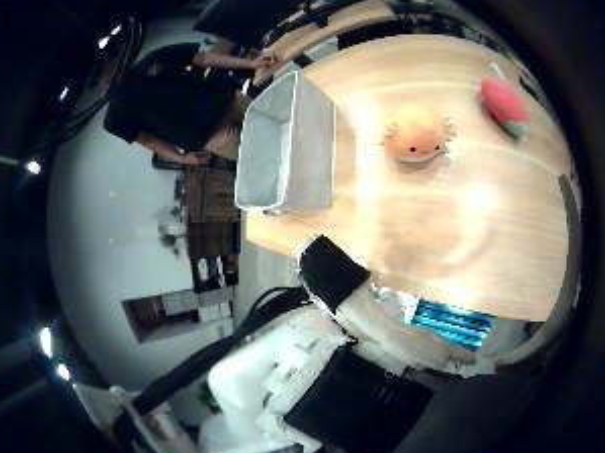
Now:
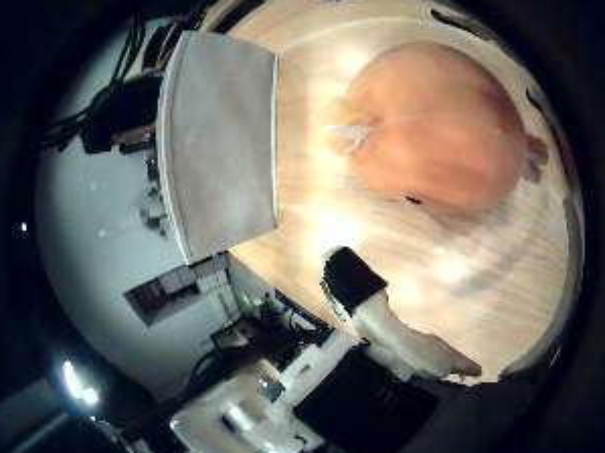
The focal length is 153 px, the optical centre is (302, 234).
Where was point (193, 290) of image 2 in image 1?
[193, 317]
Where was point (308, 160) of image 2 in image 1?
[355, 159]
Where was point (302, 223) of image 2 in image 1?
[350, 197]
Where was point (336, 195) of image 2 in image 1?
[373, 174]
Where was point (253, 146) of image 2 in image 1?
[323, 149]
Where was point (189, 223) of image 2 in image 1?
[290, 173]
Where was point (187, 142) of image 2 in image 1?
[298, 132]
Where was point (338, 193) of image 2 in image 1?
[374, 173]
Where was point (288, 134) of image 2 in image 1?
[341, 147]
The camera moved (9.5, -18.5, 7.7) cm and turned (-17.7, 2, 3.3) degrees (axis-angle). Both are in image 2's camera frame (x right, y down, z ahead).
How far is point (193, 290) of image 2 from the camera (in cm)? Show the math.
In image 1: (193, 317)
Lens distortion: too large to triangulate
Depth ≈ 279.4 cm
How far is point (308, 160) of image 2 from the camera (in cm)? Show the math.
In image 1: (355, 159)
Lens distortion: too large to triangulate
Depth ≈ 19.3 cm
